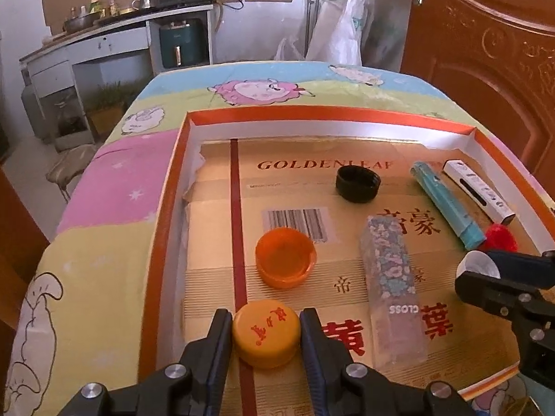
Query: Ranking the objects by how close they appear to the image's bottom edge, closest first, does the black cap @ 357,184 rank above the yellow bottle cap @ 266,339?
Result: No
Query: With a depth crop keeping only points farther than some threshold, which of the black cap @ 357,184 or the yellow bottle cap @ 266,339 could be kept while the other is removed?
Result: The black cap
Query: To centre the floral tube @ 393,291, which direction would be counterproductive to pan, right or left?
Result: Left
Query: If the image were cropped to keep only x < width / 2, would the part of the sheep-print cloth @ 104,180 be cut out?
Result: No
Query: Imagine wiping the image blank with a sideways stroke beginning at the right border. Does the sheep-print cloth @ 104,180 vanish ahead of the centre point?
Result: No
